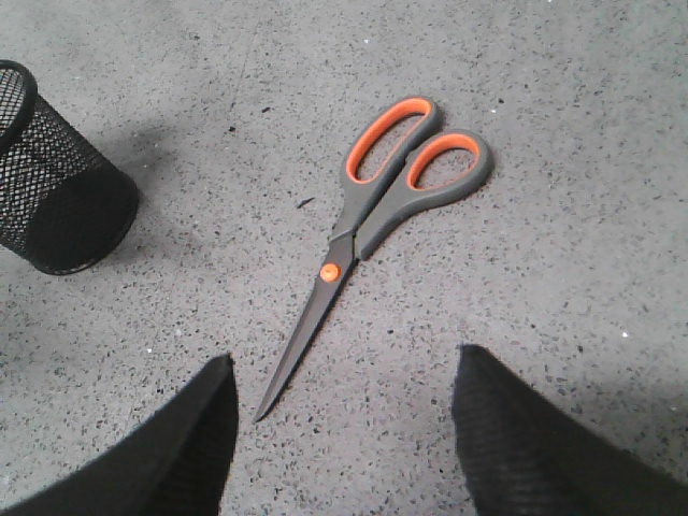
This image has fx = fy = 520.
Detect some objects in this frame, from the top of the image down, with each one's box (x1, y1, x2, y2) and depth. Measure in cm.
1. black mesh pen holder: [0, 60, 139, 275]; 30.6 cm
2. gray orange scissors: [254, 97, 492, 421]; 28.9 cm

